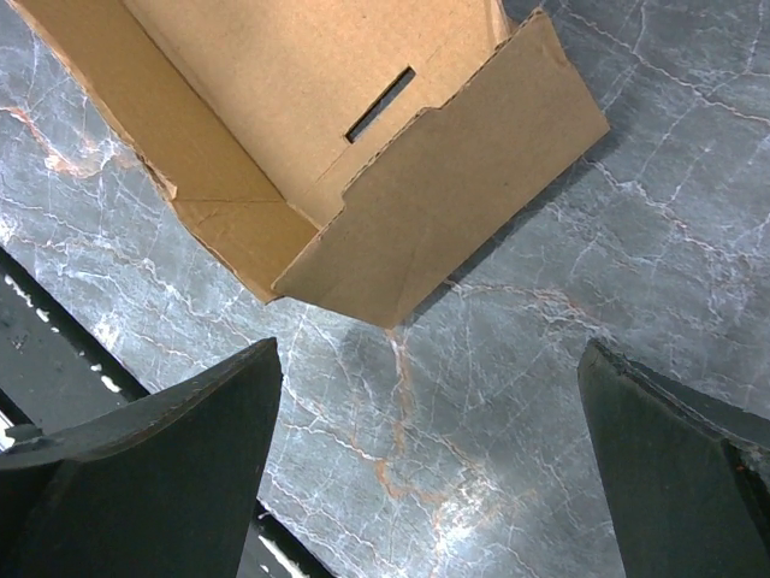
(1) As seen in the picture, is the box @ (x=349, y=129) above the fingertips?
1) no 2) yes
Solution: 2) yes
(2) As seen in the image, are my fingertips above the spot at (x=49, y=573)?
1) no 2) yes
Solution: 2) yes
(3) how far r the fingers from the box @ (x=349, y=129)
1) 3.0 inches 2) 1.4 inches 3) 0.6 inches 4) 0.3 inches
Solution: 1) 3.0 inches
